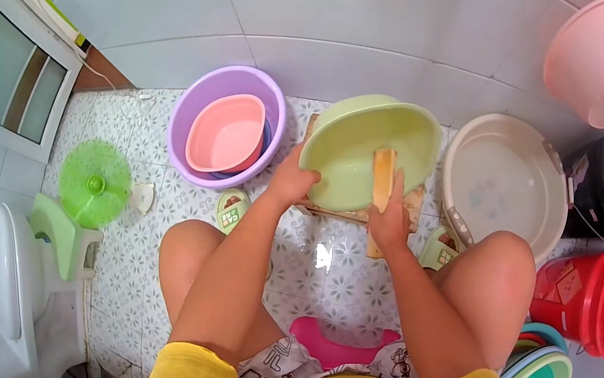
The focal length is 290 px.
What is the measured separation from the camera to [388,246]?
1.362 feet

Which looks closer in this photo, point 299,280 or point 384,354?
point 384,354

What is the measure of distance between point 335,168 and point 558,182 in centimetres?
69.0

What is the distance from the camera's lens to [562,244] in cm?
70.3

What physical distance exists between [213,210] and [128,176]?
0.40m

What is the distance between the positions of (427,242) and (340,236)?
0.25 metres

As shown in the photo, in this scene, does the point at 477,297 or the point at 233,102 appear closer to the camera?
the point at 477,297

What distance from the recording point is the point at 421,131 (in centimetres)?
44.6

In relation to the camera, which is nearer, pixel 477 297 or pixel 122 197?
pixel 477 297

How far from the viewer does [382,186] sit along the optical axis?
0.52m

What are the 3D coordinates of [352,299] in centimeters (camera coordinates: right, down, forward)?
(13.6, 31.4, 75.9)

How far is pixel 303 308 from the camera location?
30.44 inches

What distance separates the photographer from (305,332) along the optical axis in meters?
0.68

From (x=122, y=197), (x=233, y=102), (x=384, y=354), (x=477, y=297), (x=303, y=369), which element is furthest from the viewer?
(x=122, y=197)

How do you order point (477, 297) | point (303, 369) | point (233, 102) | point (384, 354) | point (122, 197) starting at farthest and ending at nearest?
point (122, 197) > point (233, 102) > point (384, 354) > point (303, 369) > point (477, 297)

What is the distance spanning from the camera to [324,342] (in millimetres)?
650

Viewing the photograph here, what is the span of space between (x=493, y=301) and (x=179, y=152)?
79.2 cm

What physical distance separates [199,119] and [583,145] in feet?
3.74

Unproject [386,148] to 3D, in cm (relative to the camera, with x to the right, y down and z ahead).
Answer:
(16.5, -8.2, 54.4)

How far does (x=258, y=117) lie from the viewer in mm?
741

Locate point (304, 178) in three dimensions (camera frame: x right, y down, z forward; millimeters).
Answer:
(3, -15, 413)

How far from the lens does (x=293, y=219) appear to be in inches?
32.44

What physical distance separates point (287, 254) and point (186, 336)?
0.56 metres
